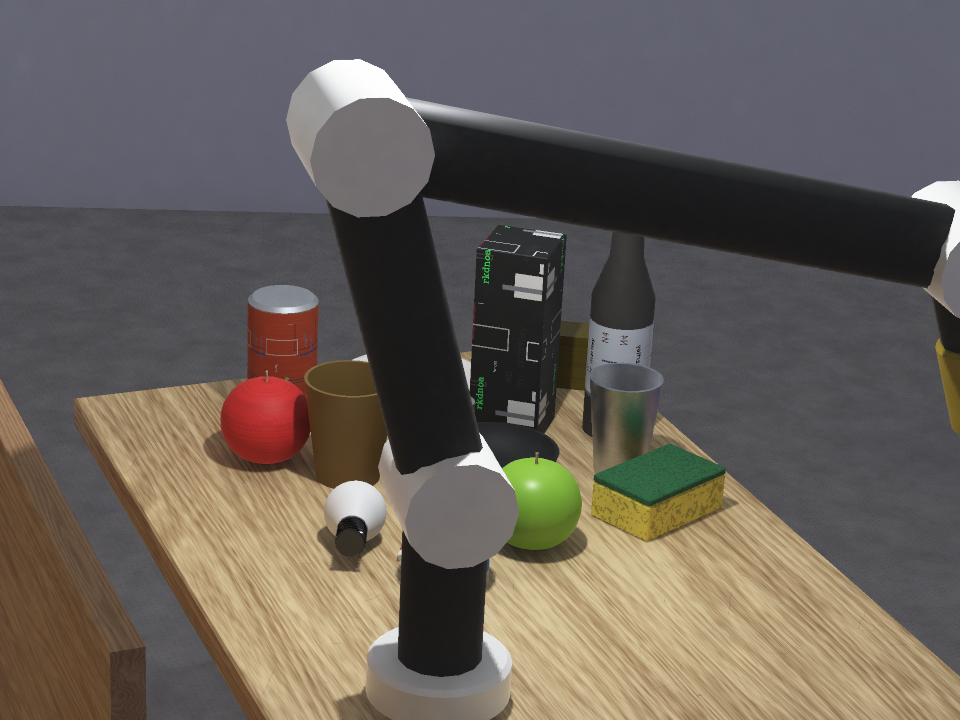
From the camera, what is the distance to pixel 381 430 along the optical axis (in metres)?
2.014

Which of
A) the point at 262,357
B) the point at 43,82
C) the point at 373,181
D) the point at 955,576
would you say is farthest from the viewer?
the point at 43,82

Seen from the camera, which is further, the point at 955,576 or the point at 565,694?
the point at 955,576

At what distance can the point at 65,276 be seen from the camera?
4188 mm

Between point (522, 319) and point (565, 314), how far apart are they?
80.77 inches

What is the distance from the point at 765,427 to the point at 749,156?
39.99 inches

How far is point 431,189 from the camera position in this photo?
1530 mm

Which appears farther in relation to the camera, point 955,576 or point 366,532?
point 955,576

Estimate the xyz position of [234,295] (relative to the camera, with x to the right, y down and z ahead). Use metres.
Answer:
(-0.448, -0.118, 4.141)

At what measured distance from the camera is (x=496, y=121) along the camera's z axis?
1542 millimetres

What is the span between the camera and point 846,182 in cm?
461.9

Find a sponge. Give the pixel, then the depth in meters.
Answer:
[657, 491], 1.964 meters

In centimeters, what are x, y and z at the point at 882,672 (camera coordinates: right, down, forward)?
(31.6, 24.5, 177.9)

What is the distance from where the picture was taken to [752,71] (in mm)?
4514

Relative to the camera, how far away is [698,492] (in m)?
1.994

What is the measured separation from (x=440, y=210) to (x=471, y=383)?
248.6cm

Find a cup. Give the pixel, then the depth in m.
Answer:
(623, 411), 2.034 m

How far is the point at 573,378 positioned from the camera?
2254 mm

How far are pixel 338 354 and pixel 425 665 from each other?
2.260 m
